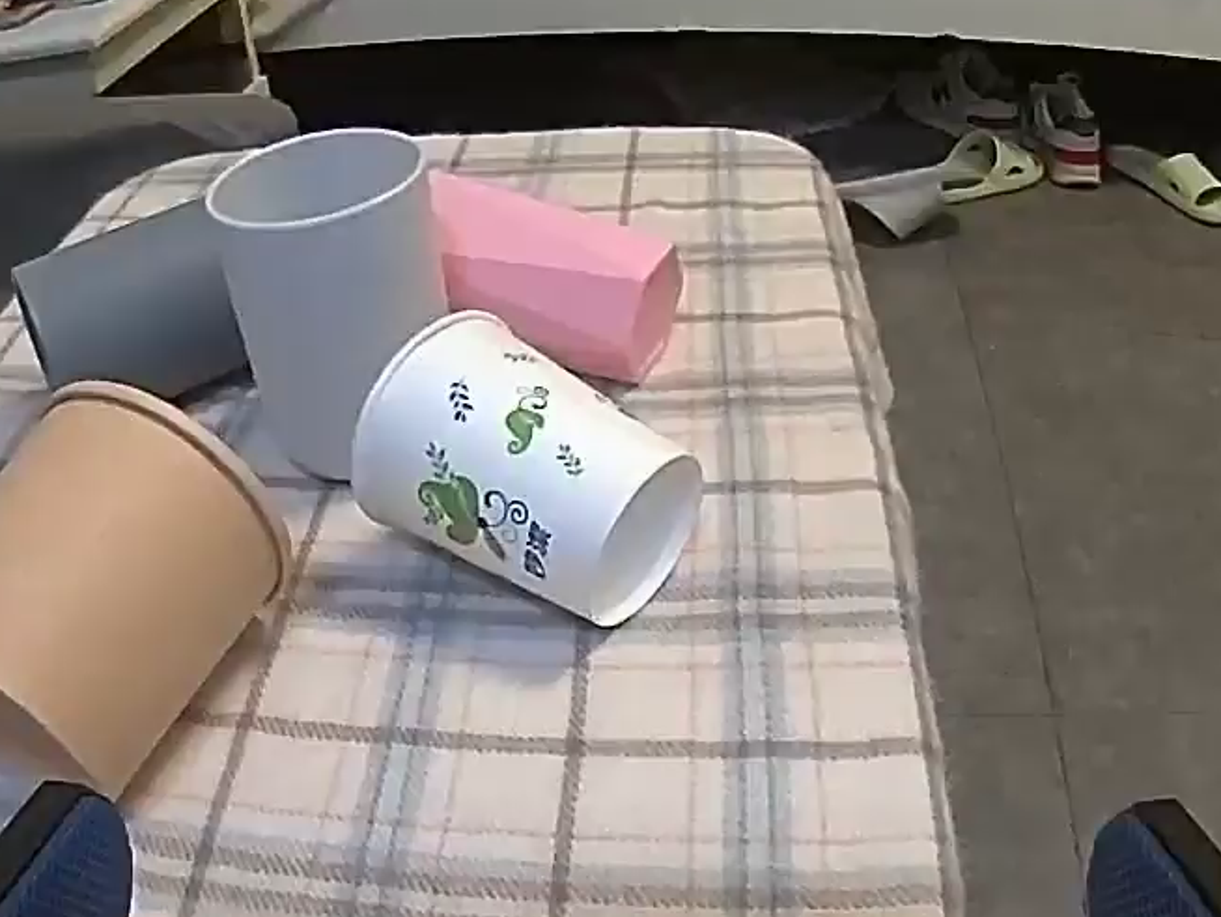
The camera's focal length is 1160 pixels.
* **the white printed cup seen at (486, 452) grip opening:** 2.3 inches
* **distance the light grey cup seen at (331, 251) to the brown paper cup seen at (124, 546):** 4.3 inches
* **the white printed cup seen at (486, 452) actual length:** 3.9 inches
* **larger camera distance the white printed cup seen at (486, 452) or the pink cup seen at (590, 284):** the pink cup
